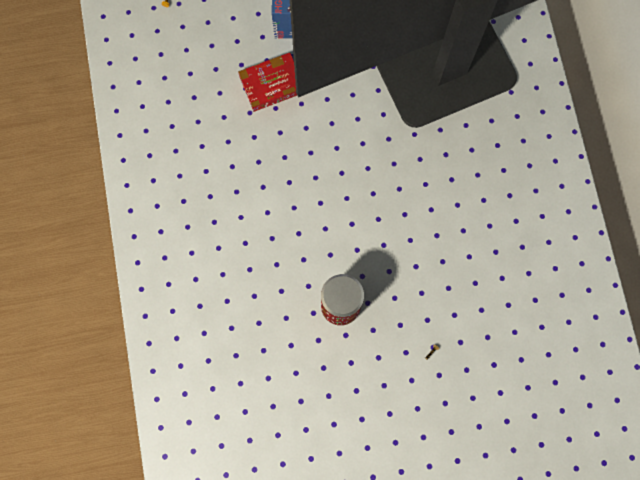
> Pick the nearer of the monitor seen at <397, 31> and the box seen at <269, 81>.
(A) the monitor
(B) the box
(A)
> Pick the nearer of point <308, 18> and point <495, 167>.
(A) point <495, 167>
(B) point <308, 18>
(B)
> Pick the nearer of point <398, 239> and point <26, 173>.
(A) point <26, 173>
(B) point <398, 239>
(B)
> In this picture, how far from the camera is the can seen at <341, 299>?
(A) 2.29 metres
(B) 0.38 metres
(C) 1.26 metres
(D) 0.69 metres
(C)
